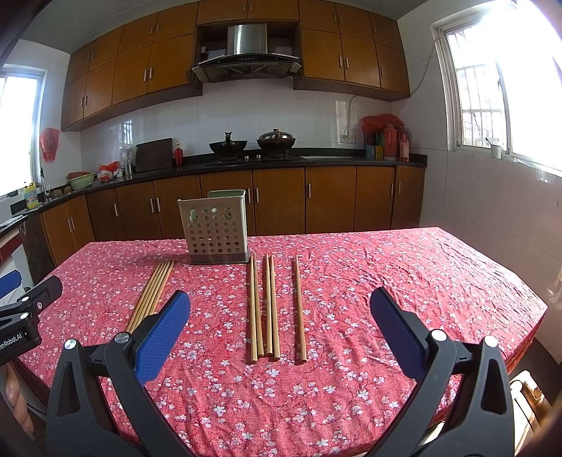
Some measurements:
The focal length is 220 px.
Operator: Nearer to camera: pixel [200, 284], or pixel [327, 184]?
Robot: pixel [200, 284]
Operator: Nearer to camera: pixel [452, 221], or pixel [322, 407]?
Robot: pixel [322, 407]
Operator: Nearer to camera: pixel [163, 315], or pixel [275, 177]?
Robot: pixel [163, 315]
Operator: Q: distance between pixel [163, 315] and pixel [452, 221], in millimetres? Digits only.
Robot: 1963
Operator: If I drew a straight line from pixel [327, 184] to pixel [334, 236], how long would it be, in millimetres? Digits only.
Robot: 1097
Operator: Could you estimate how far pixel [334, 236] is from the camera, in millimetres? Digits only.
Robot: 585
